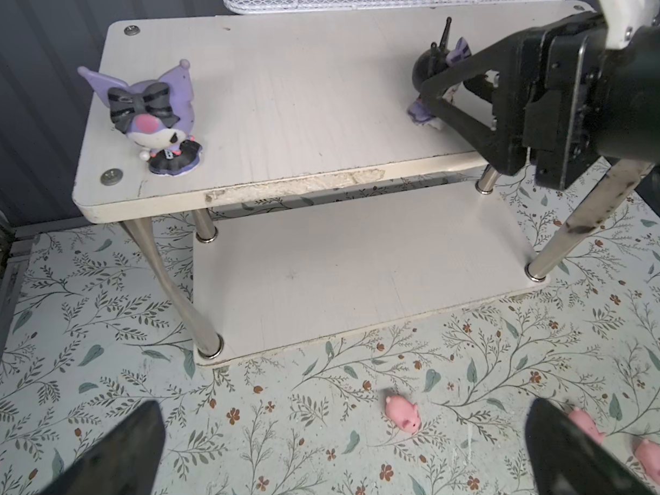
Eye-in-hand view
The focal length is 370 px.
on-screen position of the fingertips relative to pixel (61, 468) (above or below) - above
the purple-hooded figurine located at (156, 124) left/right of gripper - left
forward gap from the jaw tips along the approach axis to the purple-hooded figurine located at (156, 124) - 12.5 centimetres
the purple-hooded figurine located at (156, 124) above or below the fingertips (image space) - above
